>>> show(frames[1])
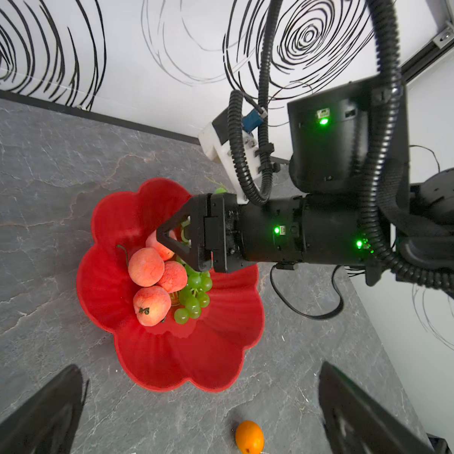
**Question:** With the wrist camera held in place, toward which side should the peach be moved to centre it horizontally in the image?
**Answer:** Right.

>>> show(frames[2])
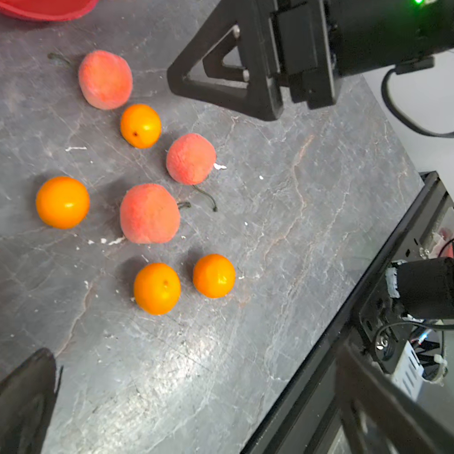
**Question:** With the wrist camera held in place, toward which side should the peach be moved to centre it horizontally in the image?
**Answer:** Right.

